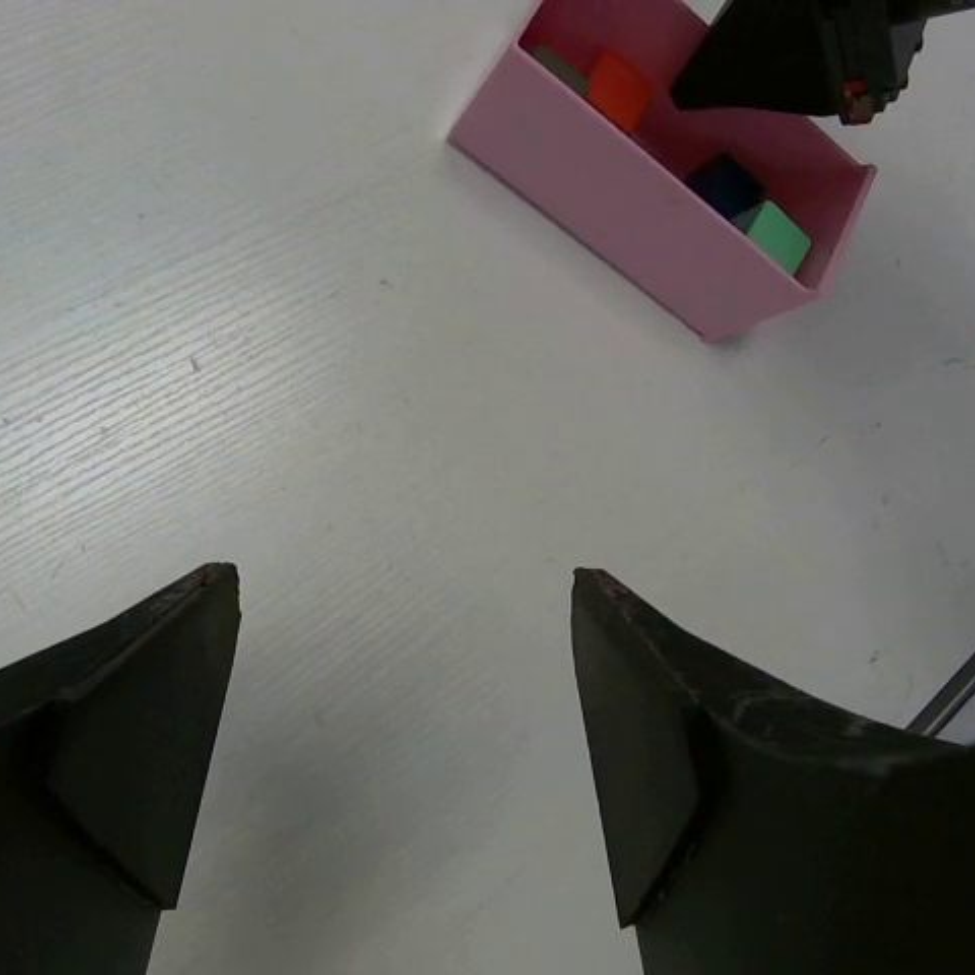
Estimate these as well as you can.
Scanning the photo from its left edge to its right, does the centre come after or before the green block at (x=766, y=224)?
Before.

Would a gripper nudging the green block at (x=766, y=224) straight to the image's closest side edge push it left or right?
Right.

